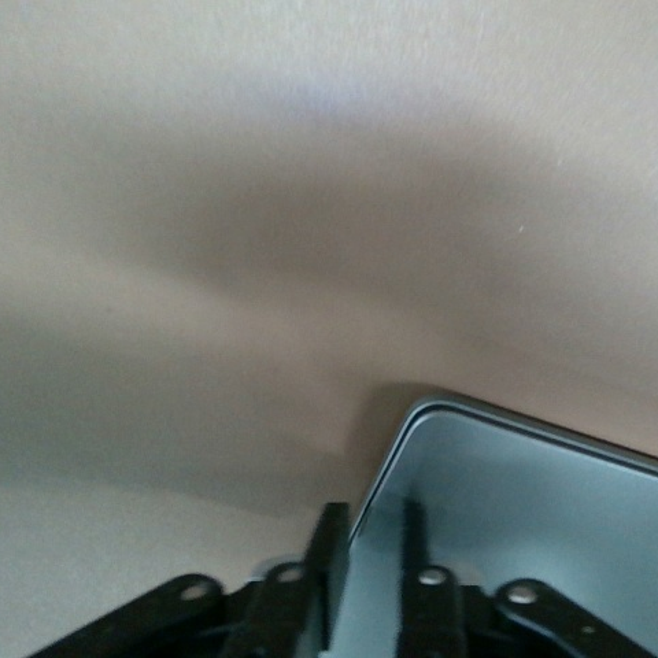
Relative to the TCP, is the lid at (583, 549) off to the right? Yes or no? yes
